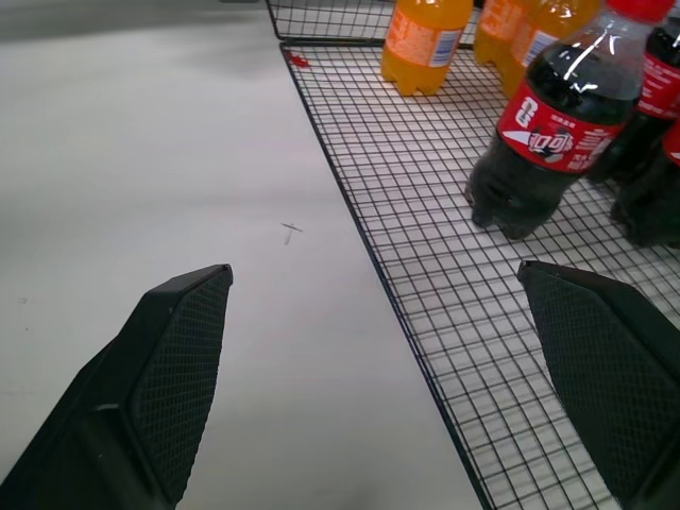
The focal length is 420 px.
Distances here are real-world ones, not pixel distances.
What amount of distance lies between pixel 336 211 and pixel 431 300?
0.277 feet

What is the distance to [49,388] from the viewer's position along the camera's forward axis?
0.179 meters

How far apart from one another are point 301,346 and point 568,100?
0.192 m

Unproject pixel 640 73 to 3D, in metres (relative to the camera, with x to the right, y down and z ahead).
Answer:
(0.160, -0.094, 0.218)

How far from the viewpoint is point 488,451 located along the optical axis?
7.88 inches

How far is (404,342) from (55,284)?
183 millimetres

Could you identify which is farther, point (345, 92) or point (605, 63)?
point (345, 92)

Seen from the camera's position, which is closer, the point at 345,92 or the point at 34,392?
the point at 34,392

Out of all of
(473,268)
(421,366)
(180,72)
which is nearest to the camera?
(421,366)

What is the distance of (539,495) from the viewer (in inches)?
7.53

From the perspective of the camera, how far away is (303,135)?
32.1 cm

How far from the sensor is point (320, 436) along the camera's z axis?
0.188 m

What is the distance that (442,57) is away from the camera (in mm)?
356

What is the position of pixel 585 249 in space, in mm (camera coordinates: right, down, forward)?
(180, -3, 300)

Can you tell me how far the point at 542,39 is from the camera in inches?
14.16

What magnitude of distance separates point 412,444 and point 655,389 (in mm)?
151

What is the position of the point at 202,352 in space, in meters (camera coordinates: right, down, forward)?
(-0.026, 0.019, 0.081)

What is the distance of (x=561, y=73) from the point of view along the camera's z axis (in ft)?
0.718

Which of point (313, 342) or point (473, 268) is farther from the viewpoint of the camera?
point (473, 268)

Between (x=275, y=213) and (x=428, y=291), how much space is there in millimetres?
107

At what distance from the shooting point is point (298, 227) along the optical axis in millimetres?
263

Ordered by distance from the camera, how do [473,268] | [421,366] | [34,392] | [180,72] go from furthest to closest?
[180,72] > [473,268] > [421,366] > [34,392]

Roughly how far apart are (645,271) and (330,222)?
22.8 centimetres
